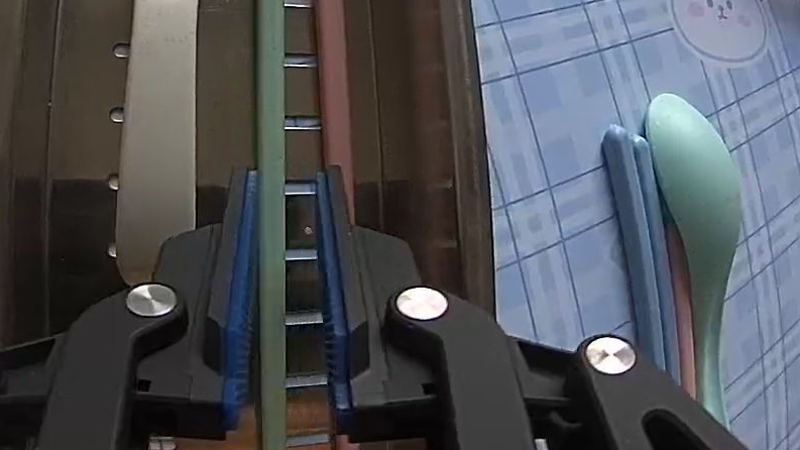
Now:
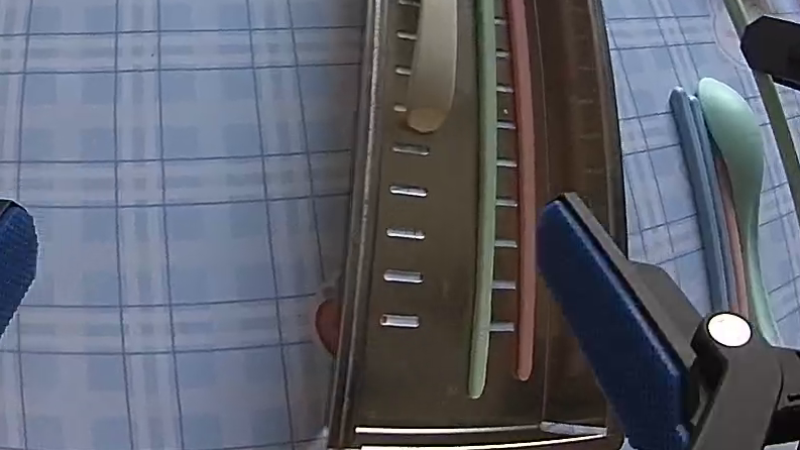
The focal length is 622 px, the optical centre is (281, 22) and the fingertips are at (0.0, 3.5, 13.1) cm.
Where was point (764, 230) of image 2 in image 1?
[730, 306]
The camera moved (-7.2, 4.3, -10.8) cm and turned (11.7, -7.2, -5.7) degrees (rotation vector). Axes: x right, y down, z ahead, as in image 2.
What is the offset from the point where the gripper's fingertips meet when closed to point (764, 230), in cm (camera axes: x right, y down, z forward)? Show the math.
Match in image 1: (730, 306)
Lens distortion: too large to triangulate
Estimated depth: about 22.3 cm
Right of the camera: about 23.6 cm
Down from the camera: about 10.1 cm
Offset = (right, down, depth) - fingertips = (23.6, 10.1, 22.3) - (0.0, 3.5, 13.1) = (23.6, 6.6, 9.2) cm
Between the fingers? no
